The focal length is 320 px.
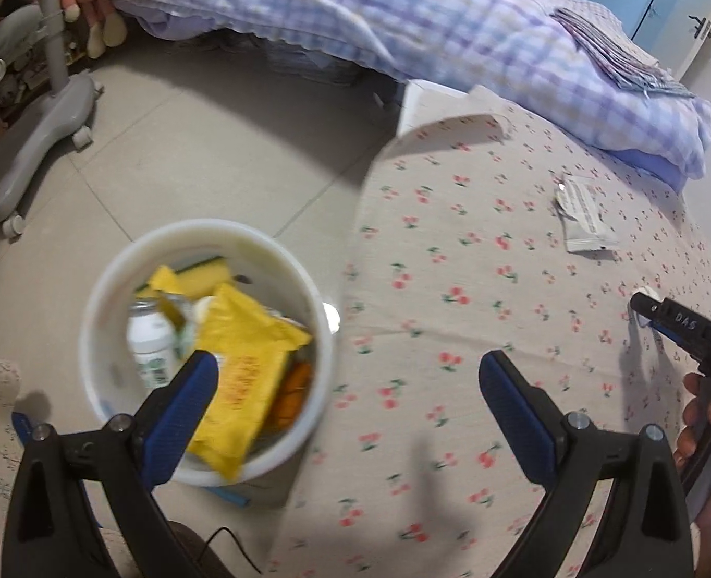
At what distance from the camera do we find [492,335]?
0.200 meters

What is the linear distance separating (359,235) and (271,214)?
40.1cm

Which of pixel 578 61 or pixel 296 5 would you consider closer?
pixel 578 61

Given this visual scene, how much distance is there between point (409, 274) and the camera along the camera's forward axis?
217mm

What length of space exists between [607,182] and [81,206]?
3.239 feet

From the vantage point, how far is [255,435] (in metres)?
0.171

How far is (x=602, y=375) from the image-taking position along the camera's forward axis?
0.197m

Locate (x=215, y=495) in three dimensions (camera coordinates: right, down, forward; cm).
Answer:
(-21.2, 32.5, 38.7)

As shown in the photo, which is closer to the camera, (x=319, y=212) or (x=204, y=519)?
(x=204, y=519)

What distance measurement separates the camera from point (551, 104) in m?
0.302

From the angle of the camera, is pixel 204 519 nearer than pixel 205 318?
No

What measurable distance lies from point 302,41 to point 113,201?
1.721ft

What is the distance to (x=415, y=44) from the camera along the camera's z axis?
36.7cm

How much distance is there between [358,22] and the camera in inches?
14.69

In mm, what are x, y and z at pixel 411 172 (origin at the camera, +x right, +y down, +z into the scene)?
(47, -97, 256)

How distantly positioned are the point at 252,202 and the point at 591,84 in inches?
23.89

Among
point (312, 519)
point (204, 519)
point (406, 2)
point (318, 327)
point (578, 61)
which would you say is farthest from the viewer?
point (204, 519)

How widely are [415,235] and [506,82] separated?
0.969 ft

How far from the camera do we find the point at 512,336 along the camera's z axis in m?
0.201

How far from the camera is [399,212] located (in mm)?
239

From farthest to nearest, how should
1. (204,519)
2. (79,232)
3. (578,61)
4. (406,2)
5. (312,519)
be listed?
(79,232) > (204,519) > (406,2) > (578,61) > (312,519)

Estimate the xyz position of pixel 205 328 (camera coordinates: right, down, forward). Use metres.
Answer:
(-0.103, 0.028, 0.203)

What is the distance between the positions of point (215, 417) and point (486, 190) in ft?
0.879
